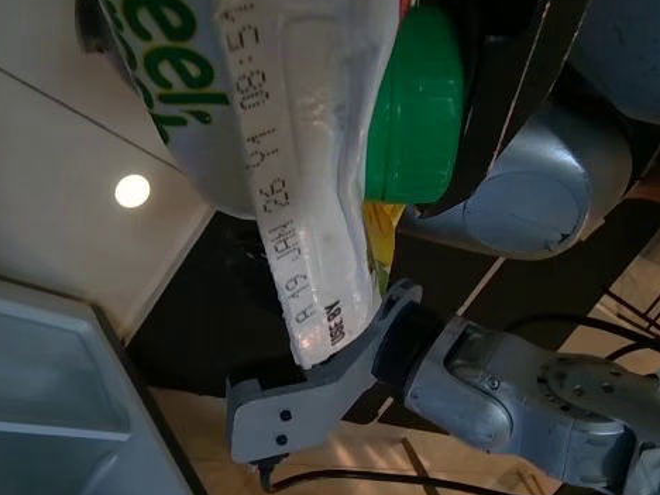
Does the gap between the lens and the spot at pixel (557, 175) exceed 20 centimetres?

yep

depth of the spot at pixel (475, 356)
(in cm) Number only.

29.6

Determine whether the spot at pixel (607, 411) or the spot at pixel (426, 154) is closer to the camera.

spot at pixel (426, 154)

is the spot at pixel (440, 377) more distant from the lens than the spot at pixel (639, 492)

yep

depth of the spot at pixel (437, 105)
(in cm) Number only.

6.9

